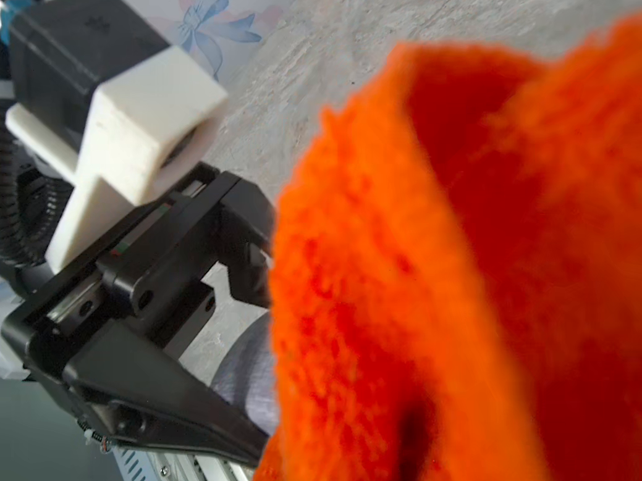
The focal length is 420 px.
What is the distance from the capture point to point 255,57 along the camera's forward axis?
68.6cm

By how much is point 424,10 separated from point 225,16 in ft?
1.139

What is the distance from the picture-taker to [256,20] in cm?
74.3

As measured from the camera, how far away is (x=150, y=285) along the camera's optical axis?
0.166 m

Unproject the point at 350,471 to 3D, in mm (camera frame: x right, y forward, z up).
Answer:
(4, 62, -31)

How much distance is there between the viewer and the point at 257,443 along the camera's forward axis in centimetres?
14.6

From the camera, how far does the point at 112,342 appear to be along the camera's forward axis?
145mm

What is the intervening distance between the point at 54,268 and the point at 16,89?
64mm

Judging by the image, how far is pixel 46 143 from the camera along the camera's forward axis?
0.120m

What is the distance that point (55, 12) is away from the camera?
0.337 feet

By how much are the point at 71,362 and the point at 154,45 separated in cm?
9.6

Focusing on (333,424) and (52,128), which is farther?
(52,128)

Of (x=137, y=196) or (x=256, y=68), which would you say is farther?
(x=256, y=68)

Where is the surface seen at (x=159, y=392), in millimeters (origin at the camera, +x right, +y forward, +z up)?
(-53, 143, -47)

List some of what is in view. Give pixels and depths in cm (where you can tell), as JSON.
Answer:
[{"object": "case", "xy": [245, 367], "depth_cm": 15.8}, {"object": "fluffy orange cloth", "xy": [608, 265]}]

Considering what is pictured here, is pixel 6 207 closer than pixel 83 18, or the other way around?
pixel 83 18

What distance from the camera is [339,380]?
6.1cm

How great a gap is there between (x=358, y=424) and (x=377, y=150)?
37 mm
